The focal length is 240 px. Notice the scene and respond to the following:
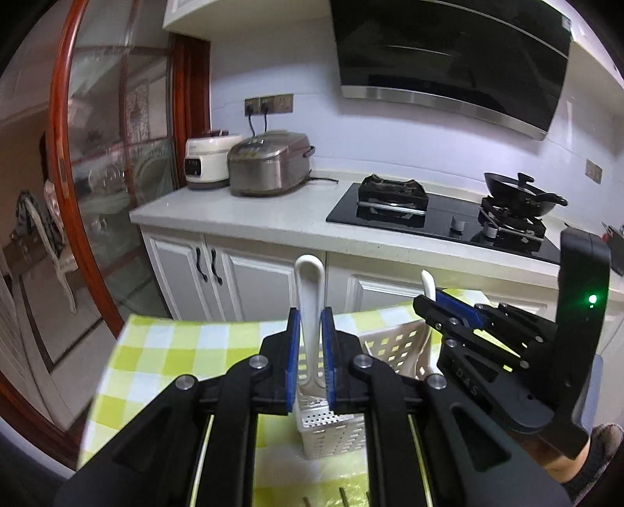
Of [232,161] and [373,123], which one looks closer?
[232,161]

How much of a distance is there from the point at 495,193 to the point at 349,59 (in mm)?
683

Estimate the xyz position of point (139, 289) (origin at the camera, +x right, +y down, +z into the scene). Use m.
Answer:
(-0.886, 0.171, 1.004)

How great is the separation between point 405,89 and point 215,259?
90.5 centimetres

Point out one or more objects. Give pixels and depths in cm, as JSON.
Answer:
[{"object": "slotted white spatula", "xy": [309, 304], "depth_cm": 13.1}]

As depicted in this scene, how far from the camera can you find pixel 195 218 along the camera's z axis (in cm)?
64.7

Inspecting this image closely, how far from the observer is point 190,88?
0.948 metres

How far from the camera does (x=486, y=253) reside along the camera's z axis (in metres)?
0.457

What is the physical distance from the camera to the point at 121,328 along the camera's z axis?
842 millimetres

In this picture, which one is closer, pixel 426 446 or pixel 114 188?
pixel 426 446

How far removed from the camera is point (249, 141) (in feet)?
2.436

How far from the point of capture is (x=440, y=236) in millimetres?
522

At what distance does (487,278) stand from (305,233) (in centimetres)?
45.3

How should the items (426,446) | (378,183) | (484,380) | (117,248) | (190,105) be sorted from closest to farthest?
(426,446) → (484,380) → (378,183) → (117,248) → (190,105)

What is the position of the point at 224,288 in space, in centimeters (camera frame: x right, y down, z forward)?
(-29.2, 10.5, 76.9)

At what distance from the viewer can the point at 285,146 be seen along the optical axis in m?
0.721

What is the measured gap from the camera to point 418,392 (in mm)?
66

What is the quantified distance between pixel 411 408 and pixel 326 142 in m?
1.079
